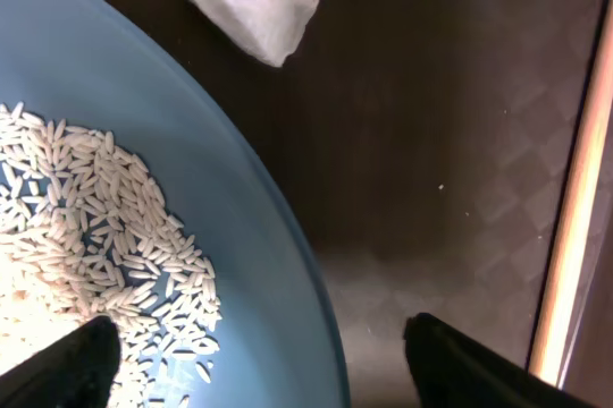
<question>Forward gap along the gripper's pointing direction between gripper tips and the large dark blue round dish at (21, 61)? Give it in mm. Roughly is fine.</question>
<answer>32 millimeters</answer>
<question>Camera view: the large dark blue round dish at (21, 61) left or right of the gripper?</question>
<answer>Left</answer>
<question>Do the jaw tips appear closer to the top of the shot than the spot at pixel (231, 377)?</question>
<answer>Yes</answer>
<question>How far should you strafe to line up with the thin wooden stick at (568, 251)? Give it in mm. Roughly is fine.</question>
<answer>Right 100 millimeters</answer>
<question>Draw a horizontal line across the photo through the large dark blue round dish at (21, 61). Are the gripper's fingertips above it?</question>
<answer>No</answer>
